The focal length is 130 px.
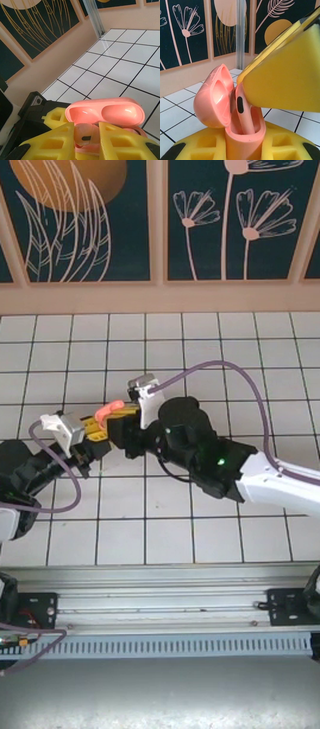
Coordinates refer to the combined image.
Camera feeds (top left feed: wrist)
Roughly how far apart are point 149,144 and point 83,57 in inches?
23.04

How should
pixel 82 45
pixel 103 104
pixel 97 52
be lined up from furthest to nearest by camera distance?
pixel 82 45 → pixel 97 52 → pixel 103 104

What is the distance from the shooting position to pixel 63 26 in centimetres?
63.3

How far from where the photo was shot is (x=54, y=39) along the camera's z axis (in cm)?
62.1

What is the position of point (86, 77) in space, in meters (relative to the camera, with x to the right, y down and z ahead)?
(0.025, -0.009, 0.519)

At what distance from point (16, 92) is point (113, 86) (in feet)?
1.367

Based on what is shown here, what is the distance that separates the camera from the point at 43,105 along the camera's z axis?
0.554 ft

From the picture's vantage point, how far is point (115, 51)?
0.552 m

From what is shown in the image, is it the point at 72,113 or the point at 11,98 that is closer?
the point at 72,113

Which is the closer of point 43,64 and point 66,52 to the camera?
point 43,64

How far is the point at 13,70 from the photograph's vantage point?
0.552m

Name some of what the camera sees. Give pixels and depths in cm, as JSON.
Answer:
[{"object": "open lid", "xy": [106, 113], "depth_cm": 9.5}, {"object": "metal corner post", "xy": [95, 18], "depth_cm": 70.8}]

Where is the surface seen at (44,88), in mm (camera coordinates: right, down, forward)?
(-157, 40, 593)

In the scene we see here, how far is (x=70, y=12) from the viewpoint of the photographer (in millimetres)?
632

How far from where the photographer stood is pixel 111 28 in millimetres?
708

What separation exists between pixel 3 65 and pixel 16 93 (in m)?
0.132

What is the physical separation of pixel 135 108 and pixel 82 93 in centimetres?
38.4

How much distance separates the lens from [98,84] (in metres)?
0.463
